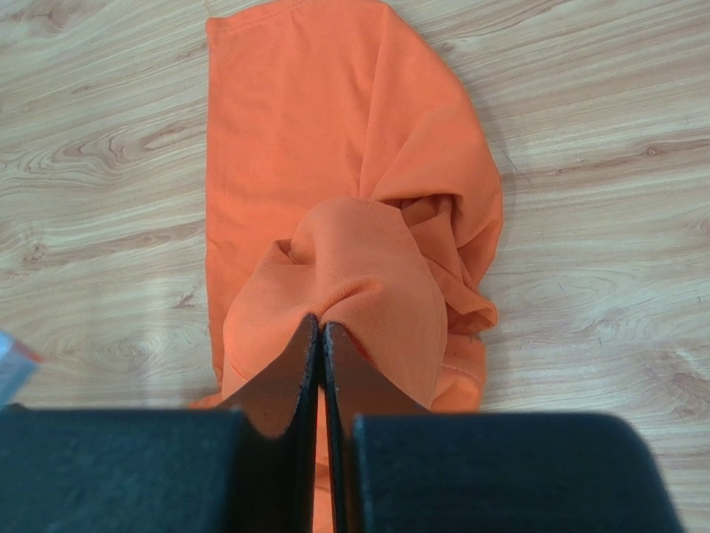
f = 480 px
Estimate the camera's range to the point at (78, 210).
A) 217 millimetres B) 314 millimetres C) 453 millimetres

C) 453 millimetres

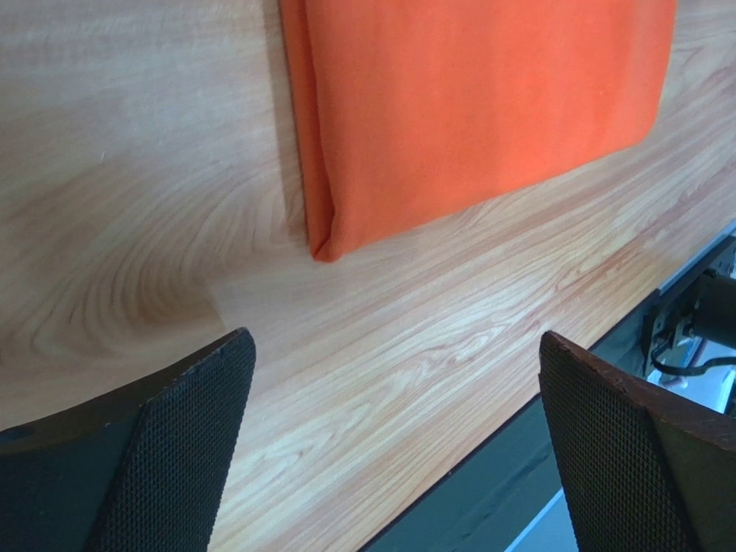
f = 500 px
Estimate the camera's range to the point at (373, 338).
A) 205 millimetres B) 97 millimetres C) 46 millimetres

A) 205 millimetres

